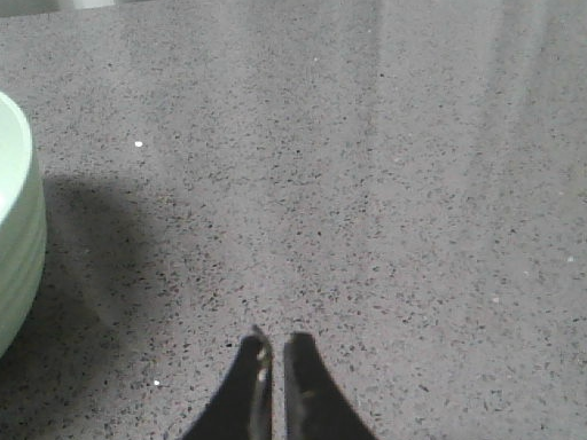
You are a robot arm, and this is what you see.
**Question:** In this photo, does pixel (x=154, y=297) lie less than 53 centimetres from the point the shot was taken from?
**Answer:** Yes.

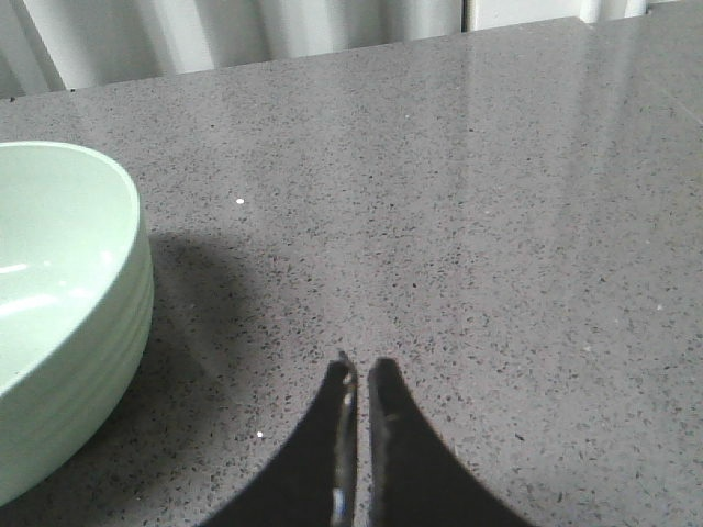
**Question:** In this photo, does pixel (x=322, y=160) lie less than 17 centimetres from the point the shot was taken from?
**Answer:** No.

